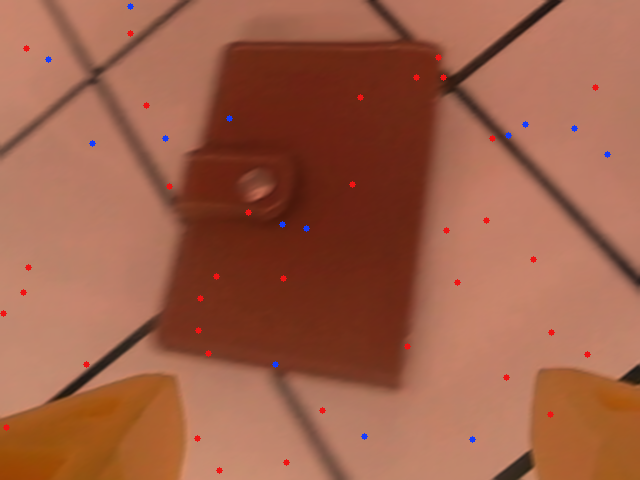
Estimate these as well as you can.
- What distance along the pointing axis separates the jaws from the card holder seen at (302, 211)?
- 0.106 m from the fingertips.
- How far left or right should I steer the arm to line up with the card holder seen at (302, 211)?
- Something like 0.014 m to the left.
